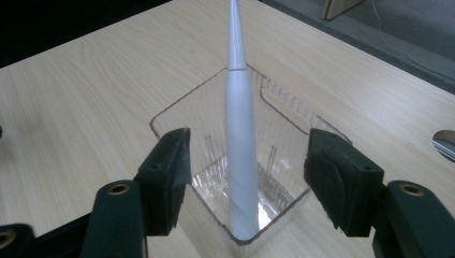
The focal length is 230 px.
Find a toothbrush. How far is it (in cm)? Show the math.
Position in the image: (240, 161)
Endpoints: (225, 120), (253, 119)
Apparent span = √((253 - 225)² + (120 - 119)²) = 28 px
Real span ≈ 2.1 cm
Distance = focal length · real span / apparent span = 230 · 2.1 / 28 = 17.2 cm
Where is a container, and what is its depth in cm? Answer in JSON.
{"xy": [279, 134], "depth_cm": 19.4}
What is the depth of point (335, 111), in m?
0.30
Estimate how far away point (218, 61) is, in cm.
36.3
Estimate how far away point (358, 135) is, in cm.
27.5
